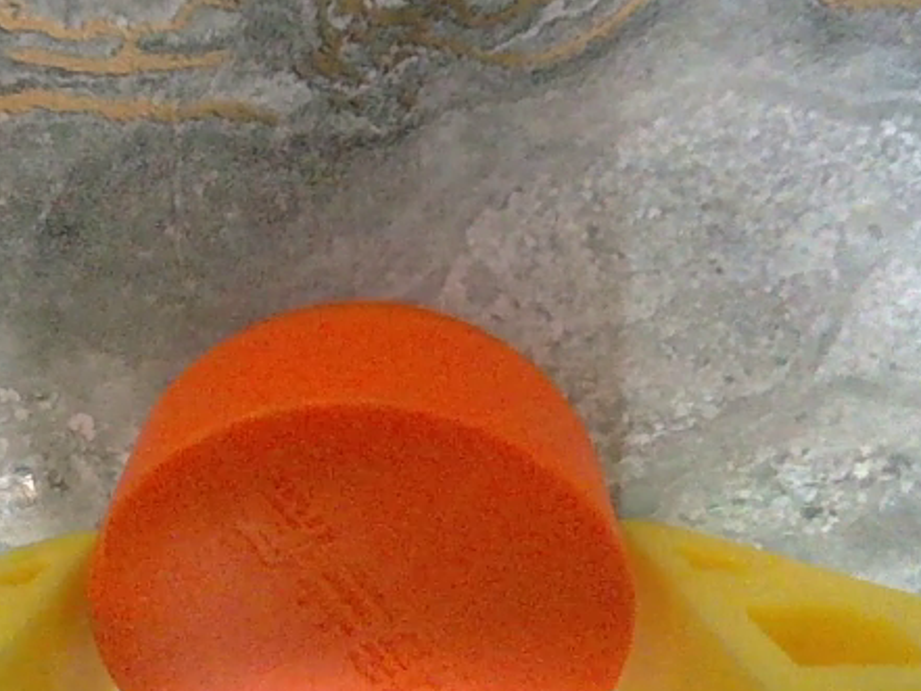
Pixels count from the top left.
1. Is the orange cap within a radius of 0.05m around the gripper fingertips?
Yep
